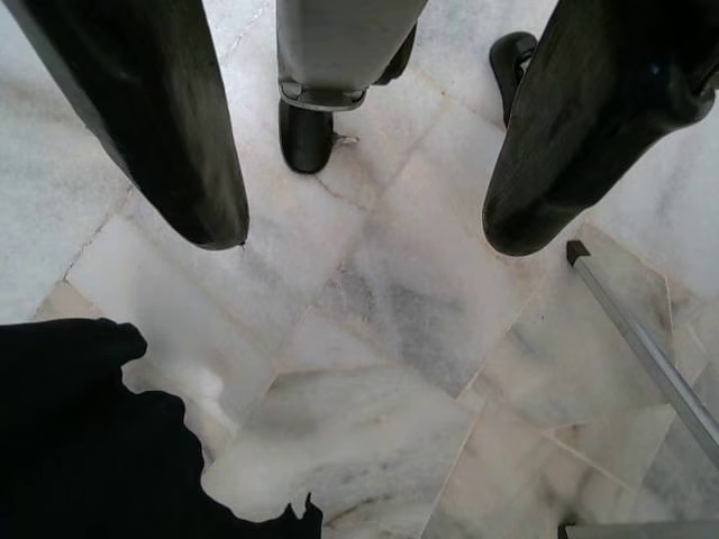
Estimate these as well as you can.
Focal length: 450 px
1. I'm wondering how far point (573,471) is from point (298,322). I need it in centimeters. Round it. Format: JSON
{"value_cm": 52}
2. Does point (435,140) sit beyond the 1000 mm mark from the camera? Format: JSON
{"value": false}
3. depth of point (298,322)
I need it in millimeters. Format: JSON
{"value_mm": 642}
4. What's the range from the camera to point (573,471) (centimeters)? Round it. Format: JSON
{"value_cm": 73}
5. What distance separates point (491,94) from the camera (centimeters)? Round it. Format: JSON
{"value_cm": 63}
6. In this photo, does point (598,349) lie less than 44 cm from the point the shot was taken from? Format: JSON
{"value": false}
